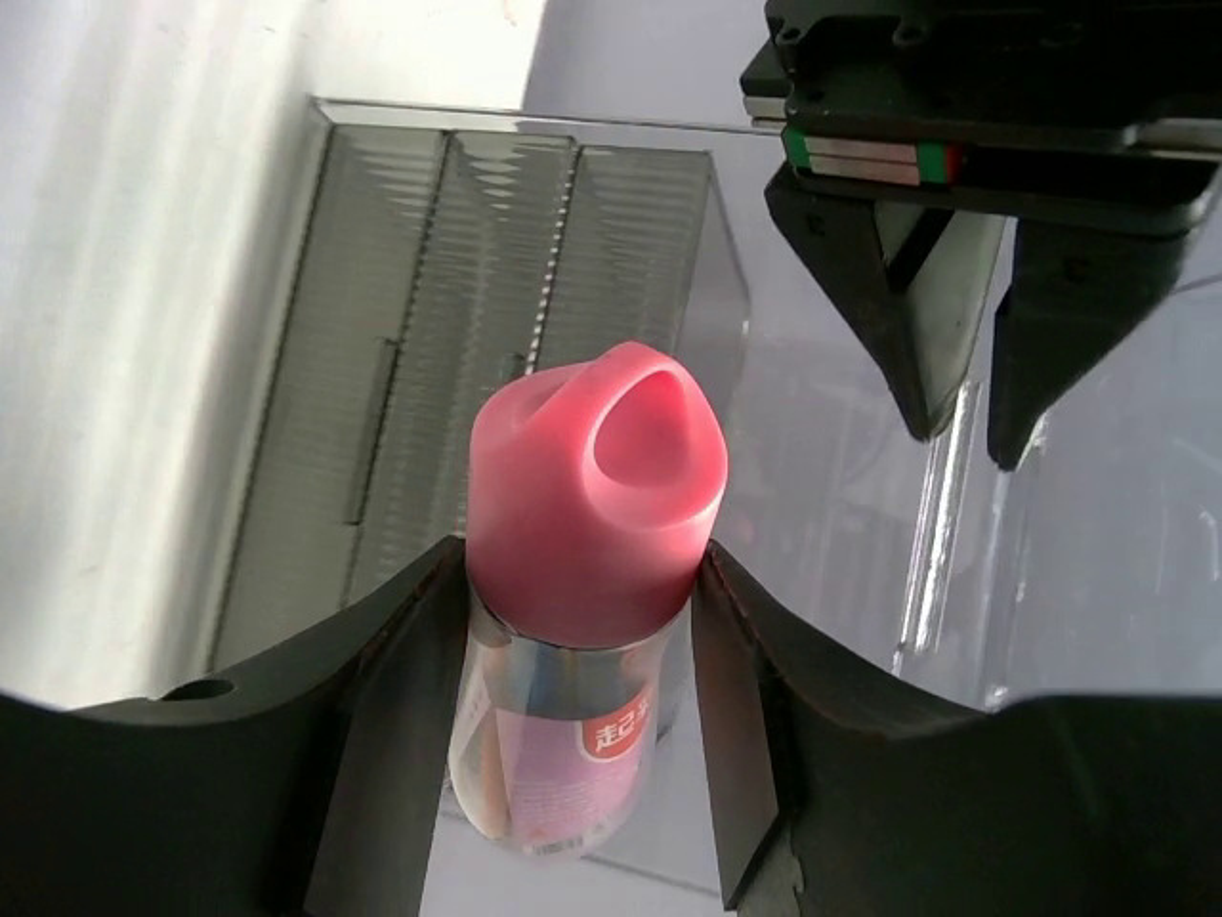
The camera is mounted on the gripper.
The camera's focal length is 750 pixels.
**Question:** Could you tell me whether the pink cap would fit into a gap 80 mm wide?
**Answer:** yes

**Question:** What's the depth of the pink cap in this frame? (Unit: millimetres) Digits only.
**Answer:** 113

